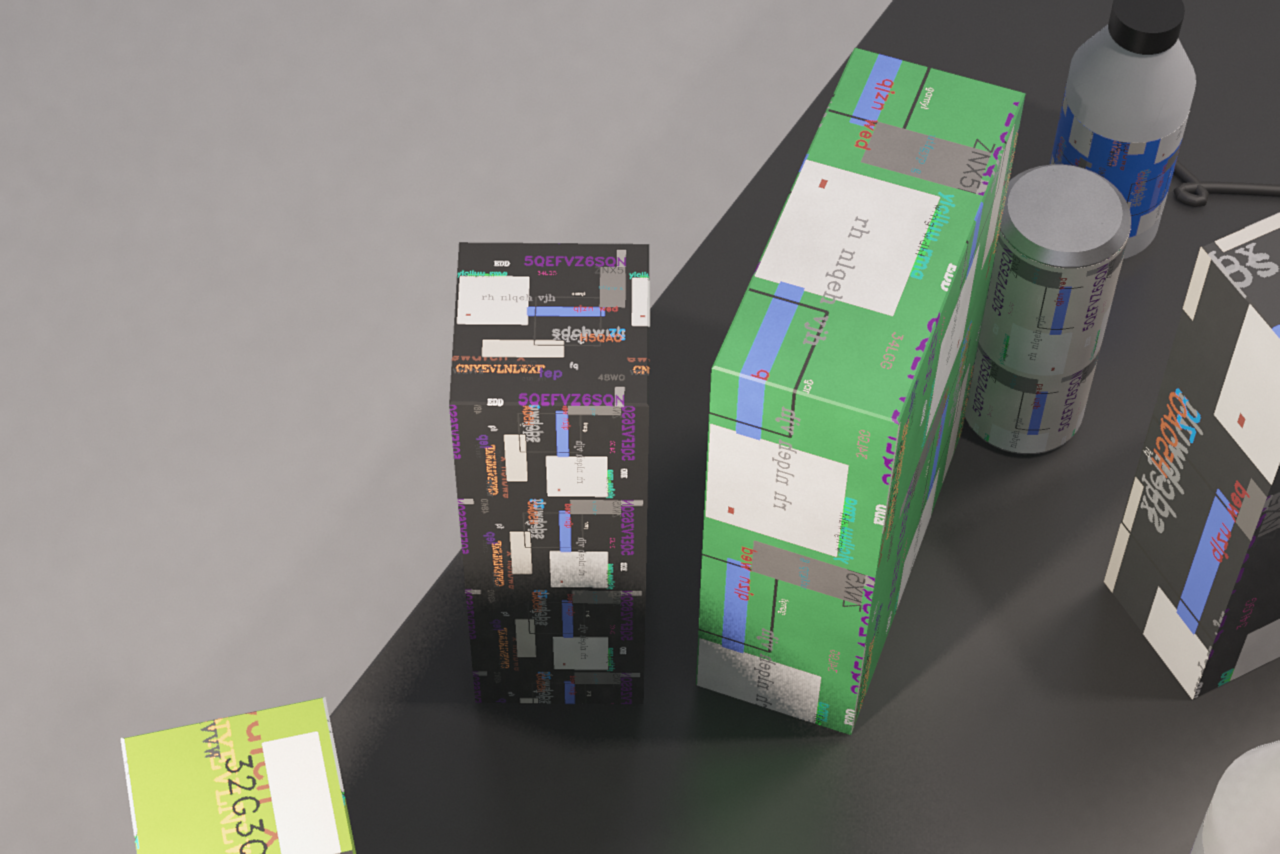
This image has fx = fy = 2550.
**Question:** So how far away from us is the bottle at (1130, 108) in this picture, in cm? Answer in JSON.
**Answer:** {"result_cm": 108.3}

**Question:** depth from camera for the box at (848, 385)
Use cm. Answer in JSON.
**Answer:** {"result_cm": 85.2}

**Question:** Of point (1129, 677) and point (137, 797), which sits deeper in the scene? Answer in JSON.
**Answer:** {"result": "point (1129, 677)"}

